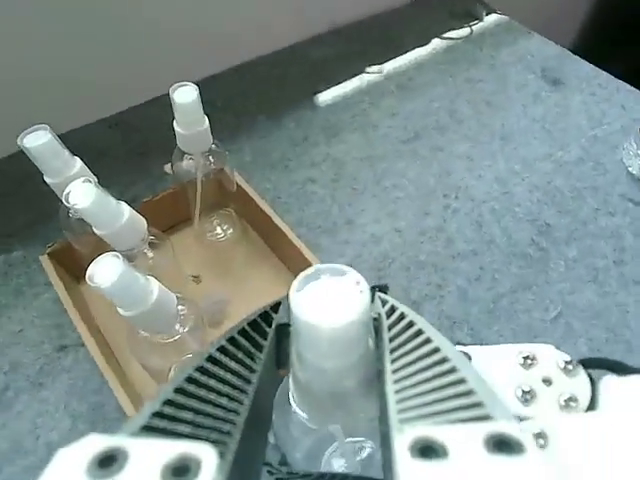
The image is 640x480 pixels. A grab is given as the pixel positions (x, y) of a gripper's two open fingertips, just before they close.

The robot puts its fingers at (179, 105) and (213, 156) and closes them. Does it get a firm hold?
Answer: Yes

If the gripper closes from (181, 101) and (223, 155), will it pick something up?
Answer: Yes

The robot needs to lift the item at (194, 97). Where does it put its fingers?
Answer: [[154, 143], [229, 118]]

